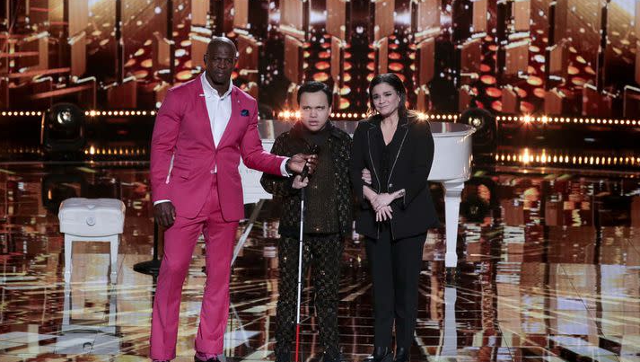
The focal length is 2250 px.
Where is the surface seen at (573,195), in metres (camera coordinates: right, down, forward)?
(2.31, 0.13, 20.60)

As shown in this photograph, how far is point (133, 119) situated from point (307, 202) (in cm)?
2196

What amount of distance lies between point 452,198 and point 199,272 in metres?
1.52

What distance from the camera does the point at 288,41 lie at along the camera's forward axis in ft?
98.8

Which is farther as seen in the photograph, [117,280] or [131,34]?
[131,34]

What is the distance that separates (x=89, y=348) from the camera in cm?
950

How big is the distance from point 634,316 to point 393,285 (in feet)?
7.96

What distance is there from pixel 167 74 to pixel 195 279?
58.6ft

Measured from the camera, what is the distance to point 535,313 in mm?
11132

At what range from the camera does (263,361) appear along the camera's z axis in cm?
920

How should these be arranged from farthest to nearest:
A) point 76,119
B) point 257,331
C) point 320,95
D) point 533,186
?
1. point 76,119
2. point 533,186
3. point 257,331
4. point 320,95

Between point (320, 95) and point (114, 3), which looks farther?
point (114, 3)

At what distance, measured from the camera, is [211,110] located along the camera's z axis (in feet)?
27.8

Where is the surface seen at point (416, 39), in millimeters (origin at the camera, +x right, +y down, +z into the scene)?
(1290, -1875, 29993)

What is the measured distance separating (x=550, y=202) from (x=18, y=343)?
411 inches

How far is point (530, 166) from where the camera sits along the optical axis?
25104 millimetres

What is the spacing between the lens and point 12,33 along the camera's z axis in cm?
2974

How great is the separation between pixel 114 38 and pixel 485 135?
570 centimetres

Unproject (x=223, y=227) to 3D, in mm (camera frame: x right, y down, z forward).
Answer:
(-366, 178, 8603)

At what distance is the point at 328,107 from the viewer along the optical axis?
876cm

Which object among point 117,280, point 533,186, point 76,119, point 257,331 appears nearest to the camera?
point 257,331

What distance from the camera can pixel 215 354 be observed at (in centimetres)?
874

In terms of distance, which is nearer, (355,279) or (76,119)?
(355,279)
